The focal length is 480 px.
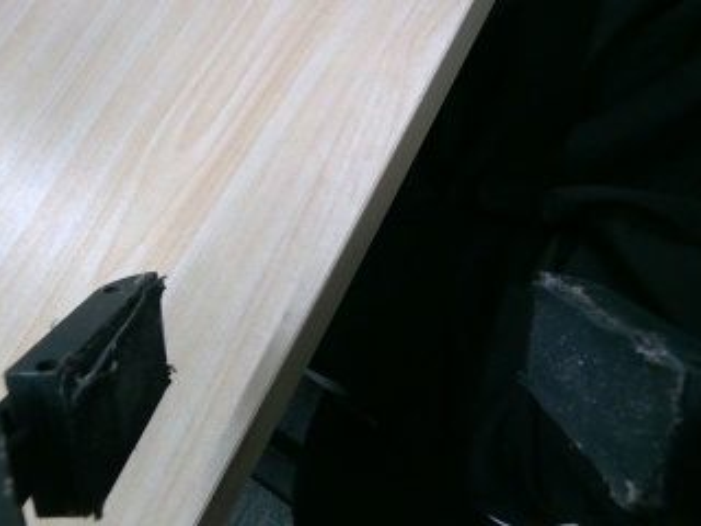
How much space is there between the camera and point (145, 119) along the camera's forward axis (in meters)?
0.15

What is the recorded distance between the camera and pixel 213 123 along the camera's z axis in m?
0.14

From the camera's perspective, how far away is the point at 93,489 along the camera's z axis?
6.6 cm

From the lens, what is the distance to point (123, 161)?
0.491ft

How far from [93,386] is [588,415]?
3.02 inches

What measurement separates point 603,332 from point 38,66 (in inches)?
8.47

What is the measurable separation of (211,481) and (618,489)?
8.1 centimetres

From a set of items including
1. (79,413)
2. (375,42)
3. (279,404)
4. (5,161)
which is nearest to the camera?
(79,413)

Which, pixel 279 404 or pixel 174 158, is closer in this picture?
pixel 279 404

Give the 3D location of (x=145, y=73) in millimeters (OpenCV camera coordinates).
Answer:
(-73, -68, 162)

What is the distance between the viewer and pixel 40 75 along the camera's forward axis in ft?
0.58

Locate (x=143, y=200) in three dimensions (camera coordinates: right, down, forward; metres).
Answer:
(-0.064, -0.019, 0.141)

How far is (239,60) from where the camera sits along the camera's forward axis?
0.15 metres

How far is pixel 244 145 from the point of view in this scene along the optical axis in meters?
0.14

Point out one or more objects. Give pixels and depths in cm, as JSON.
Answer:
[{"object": "pale wood table", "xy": [117, 143], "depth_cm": 15.3}]

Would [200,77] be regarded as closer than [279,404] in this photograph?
No

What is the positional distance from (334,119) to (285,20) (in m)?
0.05

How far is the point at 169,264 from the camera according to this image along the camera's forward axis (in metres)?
0.13
